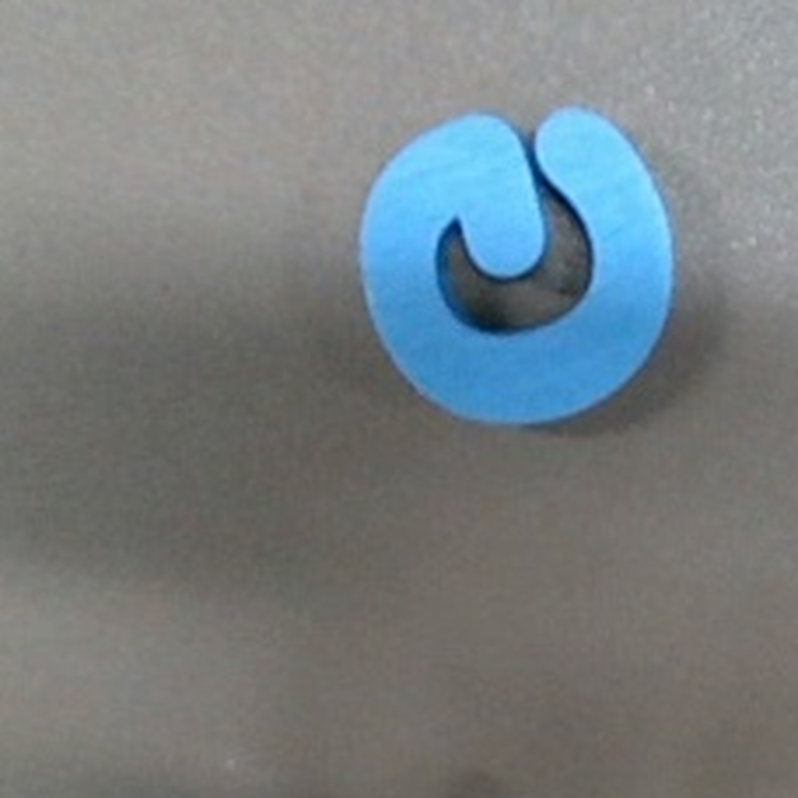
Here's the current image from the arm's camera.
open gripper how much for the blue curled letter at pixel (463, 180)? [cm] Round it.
I'd say 3 centimetres.
